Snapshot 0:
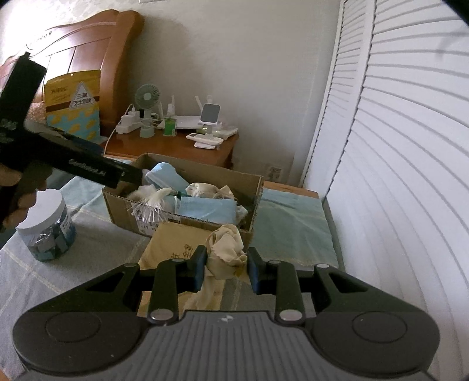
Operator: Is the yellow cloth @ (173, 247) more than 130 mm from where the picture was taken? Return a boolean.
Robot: True
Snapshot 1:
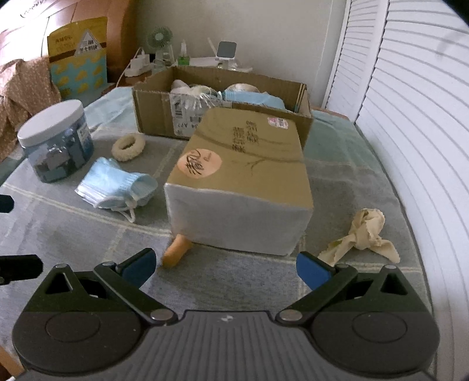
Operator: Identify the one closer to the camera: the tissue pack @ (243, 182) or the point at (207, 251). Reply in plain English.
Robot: The tissue pack @ (243, 182) is nearer the lens.
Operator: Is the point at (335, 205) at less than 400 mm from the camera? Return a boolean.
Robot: True
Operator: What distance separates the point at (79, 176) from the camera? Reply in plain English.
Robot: 216 mm or so.
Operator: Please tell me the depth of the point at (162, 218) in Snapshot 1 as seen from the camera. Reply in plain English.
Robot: Looks like 184 mm.
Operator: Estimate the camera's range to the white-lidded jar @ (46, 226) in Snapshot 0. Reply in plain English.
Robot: Looks like 221 mm.
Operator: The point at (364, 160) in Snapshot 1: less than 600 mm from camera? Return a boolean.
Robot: True
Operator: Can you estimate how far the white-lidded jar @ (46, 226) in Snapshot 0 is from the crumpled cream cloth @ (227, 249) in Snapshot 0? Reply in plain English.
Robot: Estimated: 261 mm.
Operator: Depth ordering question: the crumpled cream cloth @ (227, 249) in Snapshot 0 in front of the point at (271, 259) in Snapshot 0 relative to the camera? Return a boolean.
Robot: True
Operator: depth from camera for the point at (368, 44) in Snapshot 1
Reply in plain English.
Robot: I'd estimate 389 mm.
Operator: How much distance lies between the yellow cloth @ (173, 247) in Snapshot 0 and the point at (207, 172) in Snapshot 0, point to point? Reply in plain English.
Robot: I'd say 178 mm.
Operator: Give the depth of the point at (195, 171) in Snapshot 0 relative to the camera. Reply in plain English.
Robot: The point at (195, 171) in Snapshot 0 sits about 380 mm away.
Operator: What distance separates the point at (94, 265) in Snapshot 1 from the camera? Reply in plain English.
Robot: Maybe 146 mm.
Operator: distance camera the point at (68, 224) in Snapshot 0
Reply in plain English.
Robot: Looks like 266 mm.
